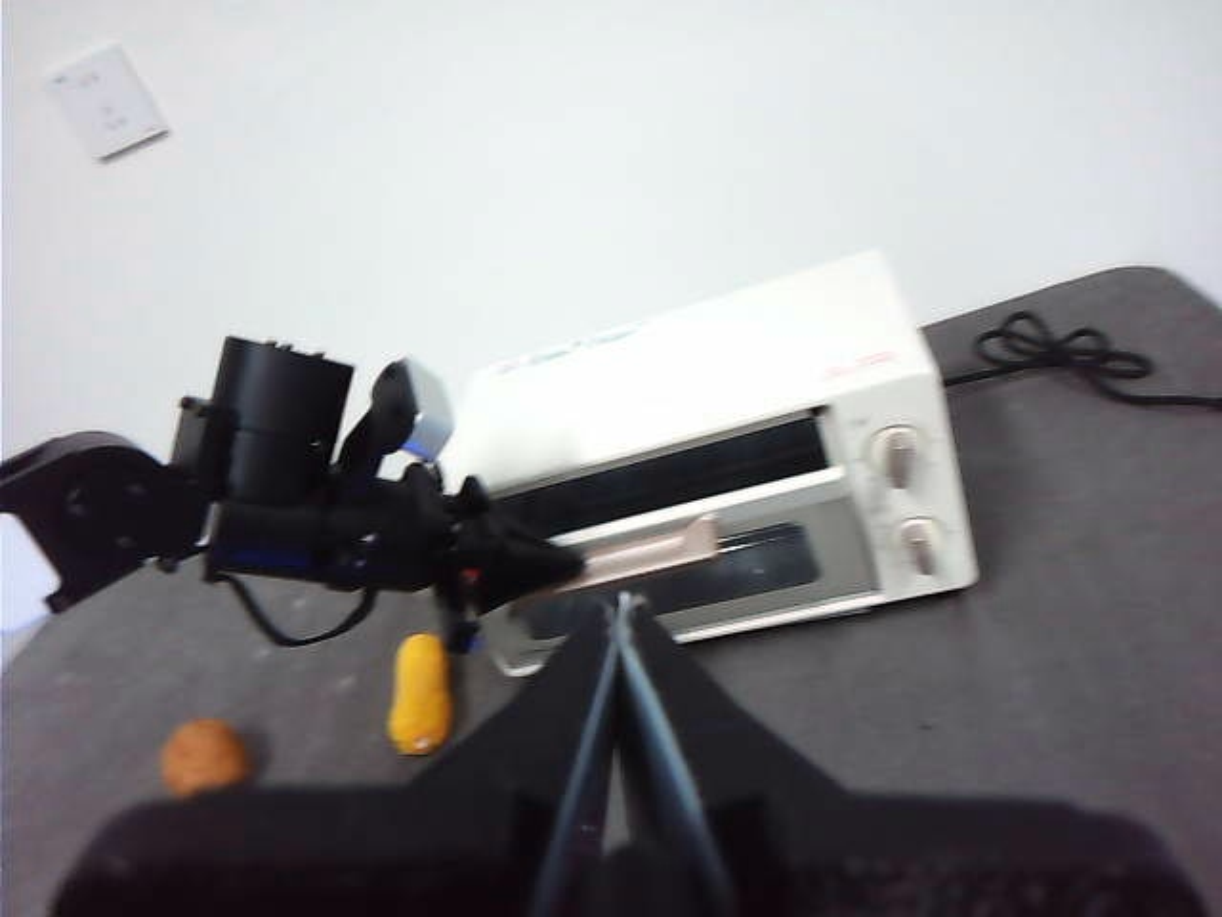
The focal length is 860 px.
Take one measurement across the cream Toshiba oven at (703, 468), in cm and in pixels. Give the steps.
Physical size: about 25.7 cm
Edges: (665, 313), (743, 628)
Size in the image = sqrt((743 - 665)^2 + (628 - 313)^2) = 325 px
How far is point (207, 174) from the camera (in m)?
0.90
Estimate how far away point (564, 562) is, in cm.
55.1
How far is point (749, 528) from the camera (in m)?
0.58
